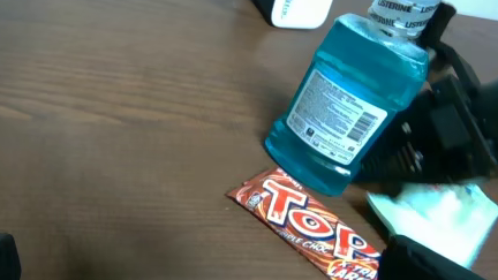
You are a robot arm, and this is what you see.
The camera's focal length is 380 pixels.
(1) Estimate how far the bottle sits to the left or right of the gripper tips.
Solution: 11.0 cm right
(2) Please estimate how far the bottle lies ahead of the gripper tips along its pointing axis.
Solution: 15.8 cm
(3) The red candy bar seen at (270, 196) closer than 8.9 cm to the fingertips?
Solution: no
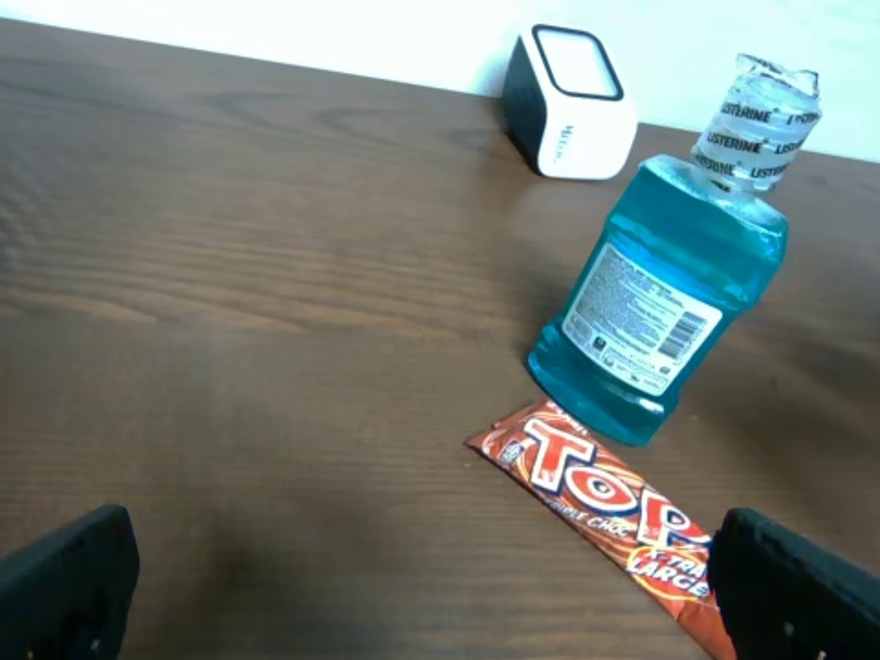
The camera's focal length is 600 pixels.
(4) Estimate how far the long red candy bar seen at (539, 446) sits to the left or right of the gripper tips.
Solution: 5.7 cm right
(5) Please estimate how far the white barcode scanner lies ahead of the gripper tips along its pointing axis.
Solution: 42.5 cm
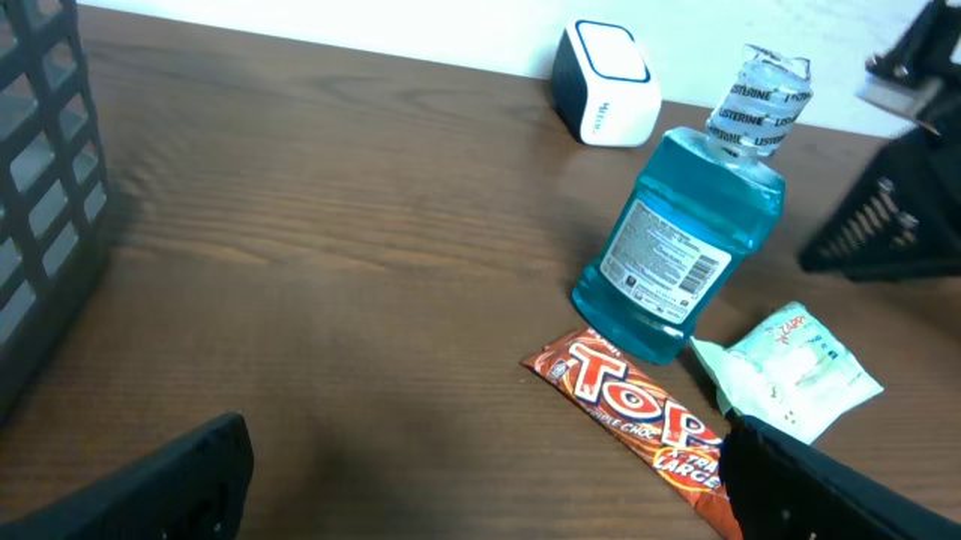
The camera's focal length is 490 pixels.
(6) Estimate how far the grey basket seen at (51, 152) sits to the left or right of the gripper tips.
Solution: 17.3 cm left
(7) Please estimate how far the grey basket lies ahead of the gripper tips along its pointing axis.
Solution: 12.3 cm
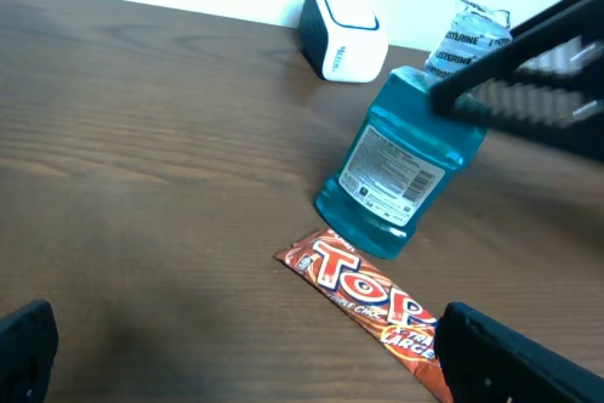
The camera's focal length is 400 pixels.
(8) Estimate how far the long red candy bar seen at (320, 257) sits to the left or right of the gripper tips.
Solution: 5.5 cm right
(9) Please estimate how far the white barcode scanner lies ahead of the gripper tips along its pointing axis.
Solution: 42.6 cm
